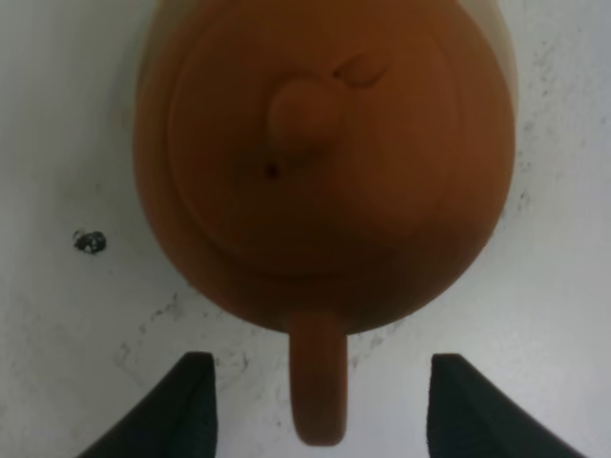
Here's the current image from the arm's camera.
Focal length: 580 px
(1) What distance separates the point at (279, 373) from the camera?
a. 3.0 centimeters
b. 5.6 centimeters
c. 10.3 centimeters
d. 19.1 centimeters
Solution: d.
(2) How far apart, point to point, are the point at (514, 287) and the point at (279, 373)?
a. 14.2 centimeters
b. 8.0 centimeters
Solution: b.
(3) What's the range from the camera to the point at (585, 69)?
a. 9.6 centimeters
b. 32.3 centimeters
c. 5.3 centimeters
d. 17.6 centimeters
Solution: d.
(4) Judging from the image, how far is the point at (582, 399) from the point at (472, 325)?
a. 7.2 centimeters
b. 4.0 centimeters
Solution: b.
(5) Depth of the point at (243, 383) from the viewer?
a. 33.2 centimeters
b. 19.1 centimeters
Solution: b.
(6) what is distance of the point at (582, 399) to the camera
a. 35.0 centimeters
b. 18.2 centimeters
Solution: b.
